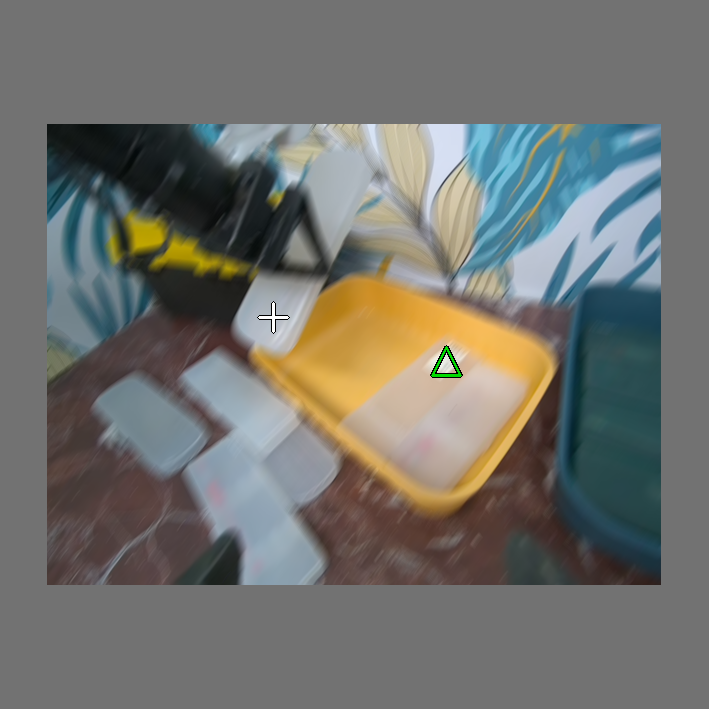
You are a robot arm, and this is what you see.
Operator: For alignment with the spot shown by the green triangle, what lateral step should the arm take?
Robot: right by 102 millimetres
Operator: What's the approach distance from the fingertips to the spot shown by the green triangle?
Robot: roughly 328 millimetres
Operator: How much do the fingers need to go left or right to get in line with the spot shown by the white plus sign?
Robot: left by 106 millimetres
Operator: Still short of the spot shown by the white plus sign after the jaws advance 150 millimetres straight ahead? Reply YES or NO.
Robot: YES
